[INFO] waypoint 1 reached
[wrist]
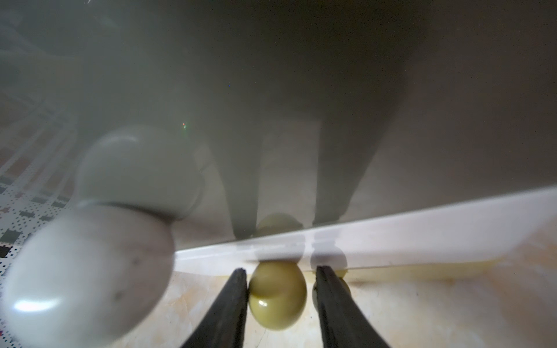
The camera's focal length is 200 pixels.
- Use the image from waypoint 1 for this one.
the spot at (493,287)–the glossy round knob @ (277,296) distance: 5.8 in
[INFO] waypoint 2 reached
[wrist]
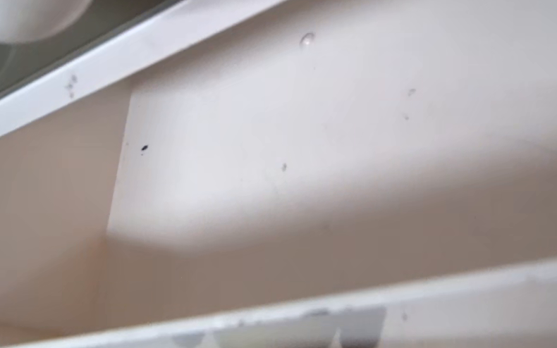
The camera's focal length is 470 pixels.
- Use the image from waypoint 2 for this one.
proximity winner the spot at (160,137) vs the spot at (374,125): The spot at (374,125)
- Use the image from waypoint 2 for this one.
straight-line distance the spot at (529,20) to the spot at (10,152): 6.4 in
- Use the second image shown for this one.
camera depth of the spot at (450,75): 5.0 in
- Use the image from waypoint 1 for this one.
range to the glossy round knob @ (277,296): 3.3 in
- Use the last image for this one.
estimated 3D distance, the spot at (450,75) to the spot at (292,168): 2.0 in
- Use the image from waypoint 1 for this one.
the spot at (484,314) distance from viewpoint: 4.9 in
